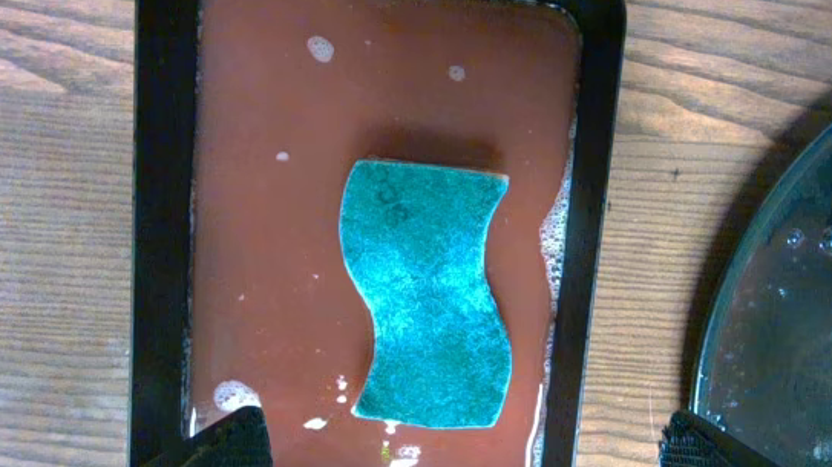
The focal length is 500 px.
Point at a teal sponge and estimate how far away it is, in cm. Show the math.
Pixel: (429, 296)
Edge pixels: (422, 164), (427, 428)
Apparent size = √((427 - 422)² + (428 - 164)²) = 264 px
Physical size ≈ 11.7 cm
Distance from the camera = focal length · physical size / apparent size = 500 · 11.7 / 264 = 22.2 cm
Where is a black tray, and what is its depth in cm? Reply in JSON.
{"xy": [276, 274], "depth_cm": 23.4}
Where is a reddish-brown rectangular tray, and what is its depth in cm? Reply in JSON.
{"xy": [264, 213], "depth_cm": 23.0}
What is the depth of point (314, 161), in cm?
22.9
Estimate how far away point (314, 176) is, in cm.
23.0
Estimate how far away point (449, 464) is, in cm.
25.2
